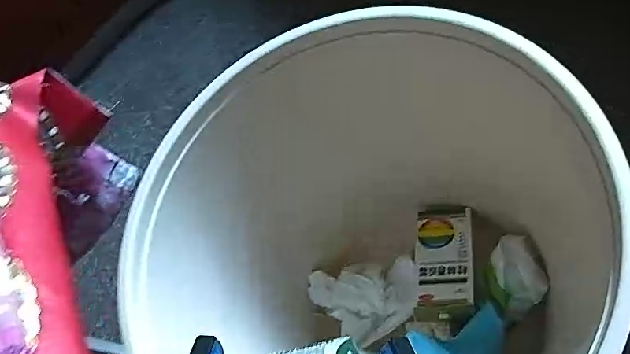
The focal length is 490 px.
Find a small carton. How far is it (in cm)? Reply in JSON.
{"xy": [446, 229], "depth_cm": 42.1}
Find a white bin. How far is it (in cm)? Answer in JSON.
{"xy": [315, 148], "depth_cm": 35.2}
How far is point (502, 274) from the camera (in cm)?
36.6
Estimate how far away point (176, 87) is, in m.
1.042
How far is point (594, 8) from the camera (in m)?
0.649
